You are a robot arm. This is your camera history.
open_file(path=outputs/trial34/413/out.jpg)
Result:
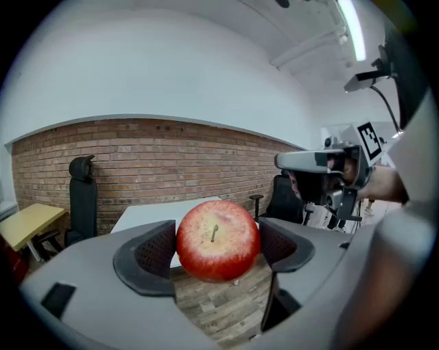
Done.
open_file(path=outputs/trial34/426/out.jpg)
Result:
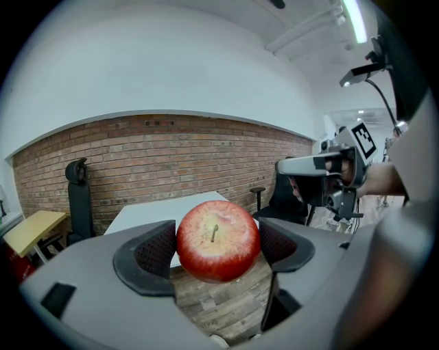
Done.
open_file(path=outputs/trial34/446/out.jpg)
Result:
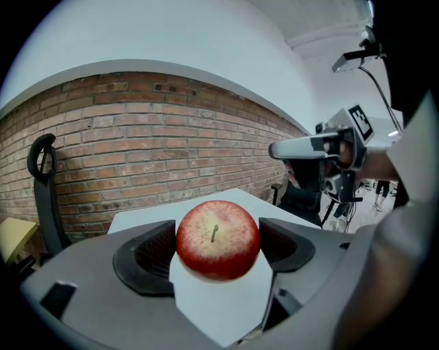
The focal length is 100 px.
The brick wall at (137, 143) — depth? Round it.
15 inches

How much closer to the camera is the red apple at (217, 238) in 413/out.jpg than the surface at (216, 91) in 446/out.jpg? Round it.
18 inches

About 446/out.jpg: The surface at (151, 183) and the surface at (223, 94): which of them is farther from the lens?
the surface at (223, 94)

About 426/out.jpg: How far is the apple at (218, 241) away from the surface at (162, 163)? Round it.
32 inches

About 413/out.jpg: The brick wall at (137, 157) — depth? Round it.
26 inches

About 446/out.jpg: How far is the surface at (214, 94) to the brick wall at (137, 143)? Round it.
20 inches

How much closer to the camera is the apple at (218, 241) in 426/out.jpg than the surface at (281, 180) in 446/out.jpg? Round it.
47 inches

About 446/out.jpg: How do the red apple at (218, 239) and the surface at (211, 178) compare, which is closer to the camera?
the red apple at (218, 239)

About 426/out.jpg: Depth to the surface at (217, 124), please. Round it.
35 inches

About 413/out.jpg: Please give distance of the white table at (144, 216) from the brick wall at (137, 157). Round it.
17 inches

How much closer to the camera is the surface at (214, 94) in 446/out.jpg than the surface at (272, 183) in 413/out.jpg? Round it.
37 inches

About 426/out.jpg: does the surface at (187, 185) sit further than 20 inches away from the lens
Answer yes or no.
yes

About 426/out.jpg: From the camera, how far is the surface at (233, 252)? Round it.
3 inches

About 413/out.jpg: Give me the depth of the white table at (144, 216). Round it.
22 inches

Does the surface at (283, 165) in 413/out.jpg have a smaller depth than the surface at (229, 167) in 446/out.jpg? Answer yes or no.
yes

